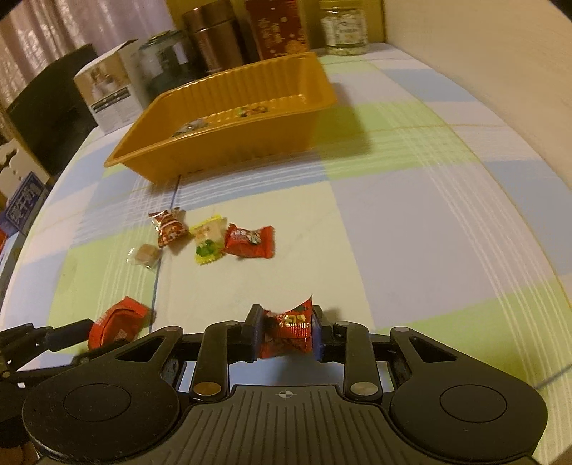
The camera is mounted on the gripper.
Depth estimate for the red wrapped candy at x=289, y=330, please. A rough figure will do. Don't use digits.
twelve centimetres

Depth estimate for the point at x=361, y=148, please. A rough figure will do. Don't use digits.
twenty-seven centimetres

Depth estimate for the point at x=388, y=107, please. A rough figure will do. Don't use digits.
thirty-one centimetres

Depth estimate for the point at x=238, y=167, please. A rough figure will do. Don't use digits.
twenty-nine centimetres

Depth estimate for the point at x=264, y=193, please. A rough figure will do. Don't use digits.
twenty-five centimetres

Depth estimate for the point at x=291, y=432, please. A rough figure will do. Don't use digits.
four centimetres

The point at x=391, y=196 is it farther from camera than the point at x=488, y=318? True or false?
true

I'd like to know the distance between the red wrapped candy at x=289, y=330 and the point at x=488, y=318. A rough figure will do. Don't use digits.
fourteen centimetres

